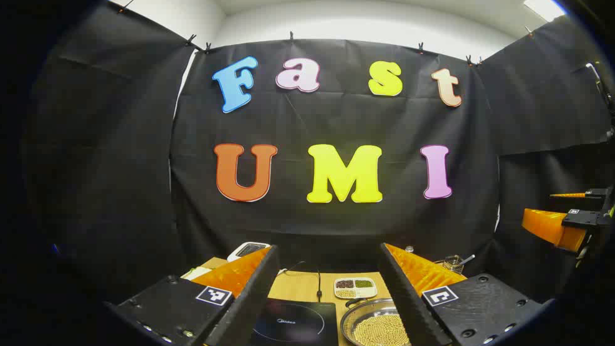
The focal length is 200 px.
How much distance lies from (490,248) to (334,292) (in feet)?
2.72

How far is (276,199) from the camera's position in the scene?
87.7 cm

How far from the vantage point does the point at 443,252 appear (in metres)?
0.76

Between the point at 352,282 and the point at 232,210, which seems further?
the point at 232,210

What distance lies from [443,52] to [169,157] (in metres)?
1.86

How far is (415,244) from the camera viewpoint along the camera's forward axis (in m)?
0.80

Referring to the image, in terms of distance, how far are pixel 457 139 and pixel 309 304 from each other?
1.05 metres

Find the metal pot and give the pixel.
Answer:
[377,326]

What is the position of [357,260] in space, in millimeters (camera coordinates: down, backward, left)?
(464, -824, -217)

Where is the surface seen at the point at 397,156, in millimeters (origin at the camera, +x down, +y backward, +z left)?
(-87, -860, -418)

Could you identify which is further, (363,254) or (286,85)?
(286,85)

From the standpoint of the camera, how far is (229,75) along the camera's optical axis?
3.121ft

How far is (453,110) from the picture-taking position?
32.36 inches

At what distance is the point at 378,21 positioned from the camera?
908mm

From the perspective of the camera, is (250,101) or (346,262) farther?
(250,101)

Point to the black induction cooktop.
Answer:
(295, 333)

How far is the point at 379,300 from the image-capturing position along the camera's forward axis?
1.642 feet

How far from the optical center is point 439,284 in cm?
7.1

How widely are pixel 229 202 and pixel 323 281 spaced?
22.27 inches
